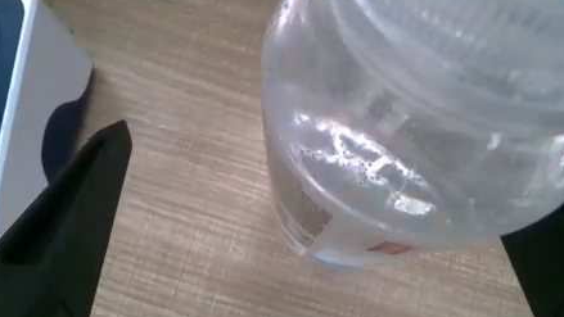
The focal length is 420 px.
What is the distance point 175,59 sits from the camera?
0.249 metres

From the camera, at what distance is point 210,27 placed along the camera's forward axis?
257mm

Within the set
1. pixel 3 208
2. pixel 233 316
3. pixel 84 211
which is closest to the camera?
pixel 84 211

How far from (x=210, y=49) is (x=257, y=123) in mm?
55

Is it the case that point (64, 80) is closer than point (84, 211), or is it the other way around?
point (84, 211)

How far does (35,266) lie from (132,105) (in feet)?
0.573

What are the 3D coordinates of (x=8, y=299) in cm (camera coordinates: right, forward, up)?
(-4.7, 6.9, -2.4)

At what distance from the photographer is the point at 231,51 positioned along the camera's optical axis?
25.6 cm

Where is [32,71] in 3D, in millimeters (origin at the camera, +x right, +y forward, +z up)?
(-108, 175, 38)

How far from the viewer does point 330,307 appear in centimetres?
22.0

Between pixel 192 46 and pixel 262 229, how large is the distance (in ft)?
0.385

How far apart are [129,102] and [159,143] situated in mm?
31

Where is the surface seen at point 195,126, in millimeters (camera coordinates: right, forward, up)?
(-50, 240, 19)

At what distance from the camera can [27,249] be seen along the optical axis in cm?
8.1

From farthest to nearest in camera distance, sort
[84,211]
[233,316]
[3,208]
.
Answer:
[233,316]
[3,208]
[84,211]

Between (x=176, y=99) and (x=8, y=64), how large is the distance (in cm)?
9.1

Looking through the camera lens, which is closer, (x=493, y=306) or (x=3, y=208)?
(x=3, y=208)

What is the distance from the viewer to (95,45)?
9.68 inches

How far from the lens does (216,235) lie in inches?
8.89

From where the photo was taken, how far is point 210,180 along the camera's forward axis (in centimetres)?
23.3

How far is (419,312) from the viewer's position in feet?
0.735

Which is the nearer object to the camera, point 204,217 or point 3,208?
point 3,208
